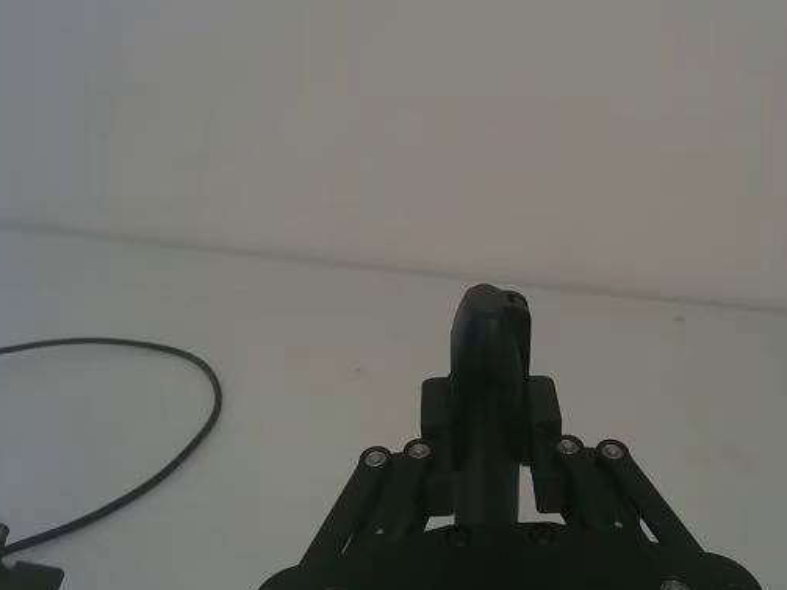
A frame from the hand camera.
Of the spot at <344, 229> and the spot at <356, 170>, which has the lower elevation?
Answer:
spot at <344, 229>
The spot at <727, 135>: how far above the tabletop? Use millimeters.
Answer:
150
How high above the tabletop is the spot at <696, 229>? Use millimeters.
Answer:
65
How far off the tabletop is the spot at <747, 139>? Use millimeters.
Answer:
148
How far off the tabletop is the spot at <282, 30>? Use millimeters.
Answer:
221
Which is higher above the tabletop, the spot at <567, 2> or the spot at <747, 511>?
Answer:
spot at <567, 2>
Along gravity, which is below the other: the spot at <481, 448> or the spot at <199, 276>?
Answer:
spot at <199, 276>
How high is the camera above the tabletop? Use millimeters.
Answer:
283
